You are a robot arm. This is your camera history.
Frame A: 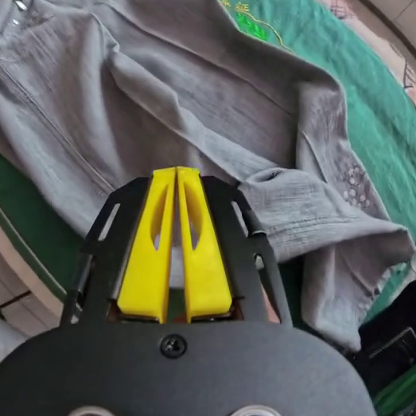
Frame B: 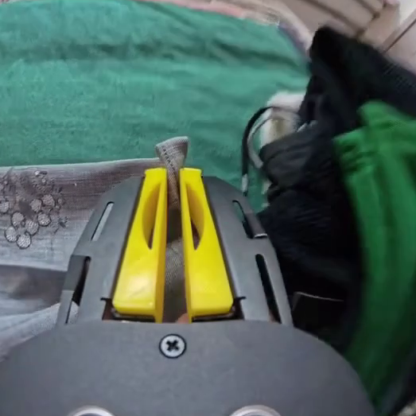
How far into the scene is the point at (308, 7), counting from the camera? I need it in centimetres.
Approx. 110.4 cm.

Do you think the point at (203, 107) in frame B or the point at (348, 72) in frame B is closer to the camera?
The point at (348, 72) in frame B.

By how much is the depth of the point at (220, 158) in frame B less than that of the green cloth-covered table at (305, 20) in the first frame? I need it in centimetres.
5.7 cm.

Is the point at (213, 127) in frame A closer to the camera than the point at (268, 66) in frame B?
Yes.

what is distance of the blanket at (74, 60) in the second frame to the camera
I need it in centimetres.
Approx. 23.3 cm.

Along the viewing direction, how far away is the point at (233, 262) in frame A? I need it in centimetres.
Approx. 7.6 cm.

